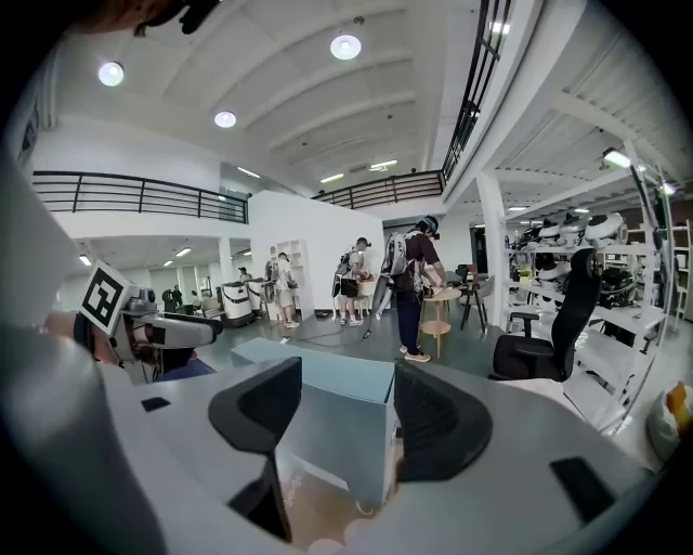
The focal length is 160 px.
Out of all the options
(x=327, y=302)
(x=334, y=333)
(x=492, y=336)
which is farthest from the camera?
(x=327, y=302)

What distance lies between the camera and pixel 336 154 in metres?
5.980

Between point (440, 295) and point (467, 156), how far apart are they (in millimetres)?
2265

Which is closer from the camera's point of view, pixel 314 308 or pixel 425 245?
pixel 425 245

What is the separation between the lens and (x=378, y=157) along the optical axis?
6.365 meters

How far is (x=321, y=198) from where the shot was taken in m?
5.333

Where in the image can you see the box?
(325, 417)

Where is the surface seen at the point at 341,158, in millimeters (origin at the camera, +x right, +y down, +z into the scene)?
(-288, -5298, 6280)

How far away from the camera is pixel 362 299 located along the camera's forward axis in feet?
10.843

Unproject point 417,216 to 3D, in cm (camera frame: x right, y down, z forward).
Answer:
(201.3, -183.1, 439.9)

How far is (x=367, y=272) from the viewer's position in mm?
3383

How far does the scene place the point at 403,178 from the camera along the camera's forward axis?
14.513 ft

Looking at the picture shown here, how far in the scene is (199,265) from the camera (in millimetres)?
7027

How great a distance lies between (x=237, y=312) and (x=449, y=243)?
6.471m

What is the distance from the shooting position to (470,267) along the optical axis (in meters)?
4.738

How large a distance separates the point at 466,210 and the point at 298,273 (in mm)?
5318

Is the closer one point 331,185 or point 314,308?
point 314,308

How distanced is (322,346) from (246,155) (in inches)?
253.30
